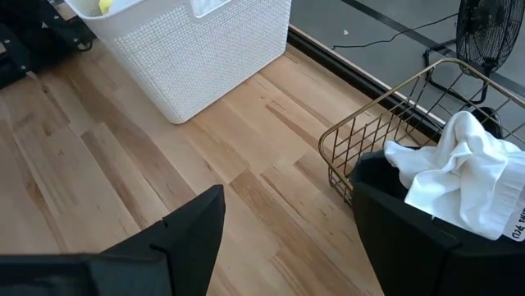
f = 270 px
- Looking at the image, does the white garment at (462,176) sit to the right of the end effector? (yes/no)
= yes
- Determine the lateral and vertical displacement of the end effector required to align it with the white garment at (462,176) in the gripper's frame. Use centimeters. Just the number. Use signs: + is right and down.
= [18.3, 6.3]
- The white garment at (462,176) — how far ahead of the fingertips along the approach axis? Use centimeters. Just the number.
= 14.1
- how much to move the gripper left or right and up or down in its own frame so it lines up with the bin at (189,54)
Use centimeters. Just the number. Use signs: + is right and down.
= [-11.5, -4.8]
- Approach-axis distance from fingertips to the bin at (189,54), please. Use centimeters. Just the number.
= 27.5
